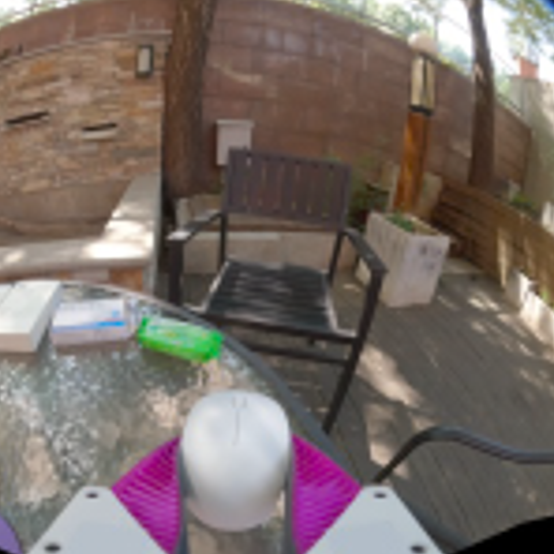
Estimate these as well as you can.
Q: Find the distance between pixel (x=91, y=226) and the camera. [metres] Round it. Format: JSON
A: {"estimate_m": 2.6}
Q: Find the distance between pixel (x=376, y=436) and the camera. [metres] Round it. Format: JSON
A: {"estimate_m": 1.1}
Q: Find the distance between pixel (x=364, y=462) and the camera. [metres] Round it. Format: JSON
A: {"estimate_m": 1.0}
Q: Find the distance between pixel (x=46, y=144) and the camera. [metres] Round it. Format: JSON
A: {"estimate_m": 2.2}
Q: Find the distance between pixel (x=372, y=121) and the camera. [metres] Round it. Format: JSON
A: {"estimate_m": 3.3}
Q: Find the distance between pixel (x=312, y=174) and the camera. [metres] Round it. Format: JSON
A: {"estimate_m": 1.2}
Q: how far pixel (x=46, y=144) from pixel (x=91, y=226)
[metres] Round it. Format: JSON
A: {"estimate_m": 0.9}
Q: Pixel (x=54, y=503) is how far from pixel (x=376, y=436) in metres? Round it. Format: JSON
A: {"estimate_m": 1.2}
